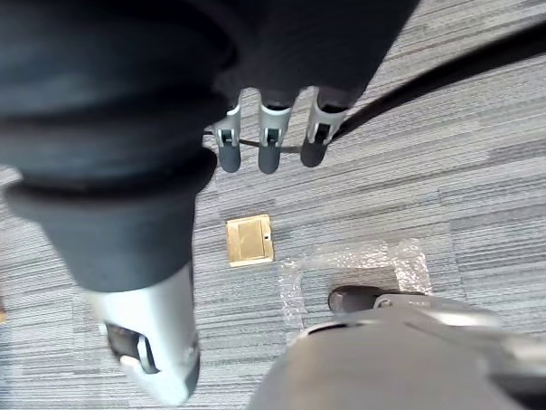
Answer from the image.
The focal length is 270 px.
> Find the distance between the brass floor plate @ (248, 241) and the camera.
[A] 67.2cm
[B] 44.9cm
A
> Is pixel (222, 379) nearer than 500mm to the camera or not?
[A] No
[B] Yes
A
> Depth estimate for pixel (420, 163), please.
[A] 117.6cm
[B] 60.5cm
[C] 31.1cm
B
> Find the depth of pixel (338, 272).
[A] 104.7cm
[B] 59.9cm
B
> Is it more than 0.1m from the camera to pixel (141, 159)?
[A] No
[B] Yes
A
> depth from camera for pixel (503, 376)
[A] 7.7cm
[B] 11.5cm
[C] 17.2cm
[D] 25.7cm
B
